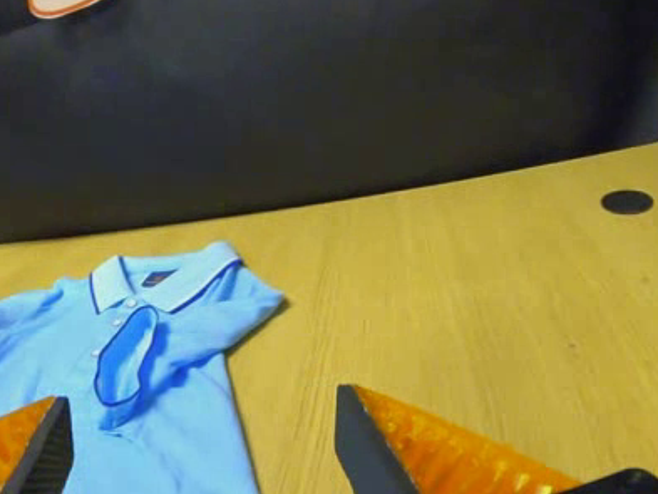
<question>Estimate the true distance between point (x=61, y=87) and point (x=251, y=362). Roughly is fine.</question>
<answer>Looks like 0.45 metres.</answer>
<question>Find the depth of point (x=81, y=347). Roughly is fine.</question>
<answer>0.41 metres or so.</answer>
<question>I'm checking: point (x=20, y=136) further than 1 metre from the camera?</question>
<answer>no</answer>
<question>If I'm looking through this camera, how far away is point (x=61, y=87)? Roughly is fine.</question>
<answer>I'd estimate 0.56 metres.</answer>
<question>What is the depth value of point (x=106, y=272)? Roughly is fine.</question>
<answer>Roughly 0.54 metres from the viewpoint.</answer>
<question>What depth would a depth sensor at the camera report for point (x=7, y=34)? Roughly is fine.</question>
<answer>Estimated at 0.52 metres.</answer>
<question>what is distance of point (x=251, y=362) to the camera
Roughly is fine.</question>
<answer>Roughly 0.38 metres from the viewpoint.</answer>
